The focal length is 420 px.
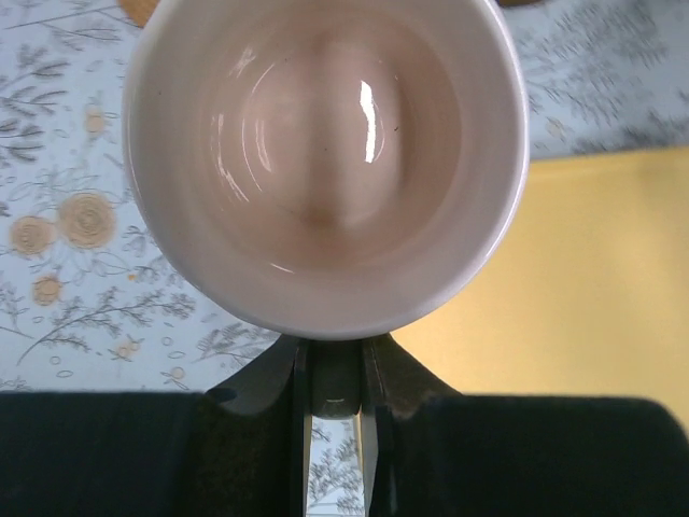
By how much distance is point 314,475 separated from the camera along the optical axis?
282 millimetres

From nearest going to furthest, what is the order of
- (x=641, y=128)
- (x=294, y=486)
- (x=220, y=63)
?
(x=294, y=486) < (x=220, y=63) < (x=641, y=128)

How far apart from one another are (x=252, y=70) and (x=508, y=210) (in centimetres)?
7.5

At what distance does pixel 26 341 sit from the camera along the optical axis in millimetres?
283

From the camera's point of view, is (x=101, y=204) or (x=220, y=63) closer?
(x=220, y=63)

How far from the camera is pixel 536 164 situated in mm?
272

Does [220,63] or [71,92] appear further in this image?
[71,92]

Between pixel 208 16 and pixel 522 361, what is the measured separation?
0.868 ft

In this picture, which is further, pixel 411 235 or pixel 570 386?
pixel 570 386

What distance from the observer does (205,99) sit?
4.01 inches

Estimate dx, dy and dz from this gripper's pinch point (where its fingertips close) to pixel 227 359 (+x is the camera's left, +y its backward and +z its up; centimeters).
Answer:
(7.7, -13.2, -4.5)

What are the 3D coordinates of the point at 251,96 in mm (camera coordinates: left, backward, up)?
(26, -114, 46)

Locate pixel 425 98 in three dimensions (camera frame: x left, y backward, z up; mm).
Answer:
(-21, -112, 45)

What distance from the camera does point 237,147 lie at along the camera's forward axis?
0.381ft

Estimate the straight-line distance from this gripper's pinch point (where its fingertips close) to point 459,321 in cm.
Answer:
15.1

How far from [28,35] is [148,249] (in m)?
0.165

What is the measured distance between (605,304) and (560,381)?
0.059 m

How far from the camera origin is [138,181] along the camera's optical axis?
0.292 feet

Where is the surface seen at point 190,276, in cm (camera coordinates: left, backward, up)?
(3.4, -9.1, -0.3)

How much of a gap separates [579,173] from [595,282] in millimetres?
73

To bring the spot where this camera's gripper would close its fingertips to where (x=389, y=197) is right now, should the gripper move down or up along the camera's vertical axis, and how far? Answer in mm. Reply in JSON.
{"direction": "up", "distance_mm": 38}

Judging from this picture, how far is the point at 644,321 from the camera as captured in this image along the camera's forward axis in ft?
0.901

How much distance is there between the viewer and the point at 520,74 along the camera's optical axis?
0.286 feet

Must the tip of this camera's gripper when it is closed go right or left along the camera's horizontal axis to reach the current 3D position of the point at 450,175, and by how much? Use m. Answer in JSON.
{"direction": "right", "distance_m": 0.031}

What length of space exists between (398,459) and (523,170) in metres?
0.067

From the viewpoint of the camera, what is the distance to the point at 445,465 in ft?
0.107

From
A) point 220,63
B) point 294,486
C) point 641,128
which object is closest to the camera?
point 294,486
